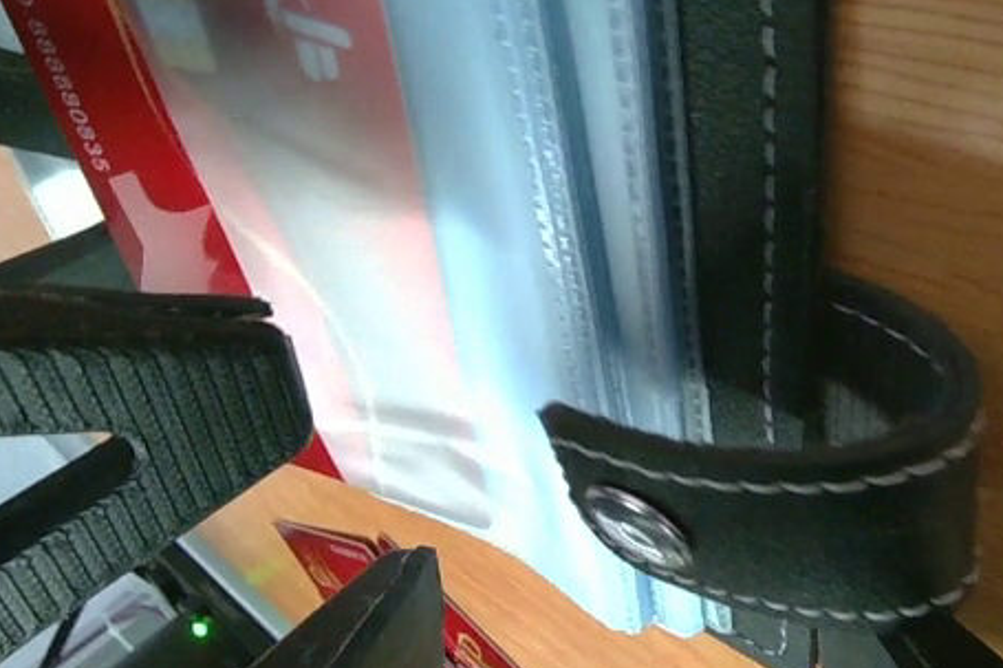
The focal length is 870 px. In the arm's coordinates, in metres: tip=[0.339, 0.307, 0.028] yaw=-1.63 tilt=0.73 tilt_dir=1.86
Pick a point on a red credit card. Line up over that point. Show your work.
Red credit card: at (333, 558)
Spot straight below the gripper: (718, 499)
Error right in the image ≈ -0.124 m
Error up in the image ≈ -0.131 m
Image right, in the arm's axes = (cos(yaw), sin(yaw)) = (cos(-1.63), sin(-1.63)) = (-0.059, -0.998)
Image up, in the arm's axes = (-sin(yaw), cos(yaw)) = (0.998, -0.059)
Move = error right * image right + error up * image up = -0.124 * (-0.059, -0.998) + (-0.131) * (0.998, -0.059) = (-0.123, 0.131) m
Target = tip + move = (0.339, 0.307) + (-0.123, 0.131) = (0.216, 0.438) m
Distance to move = sqrt((-0.123)^2 + 0.131^2) = 0.180 m
Lined up to begin with (within 0.02 m)? 0.180 >= 0.02, so no
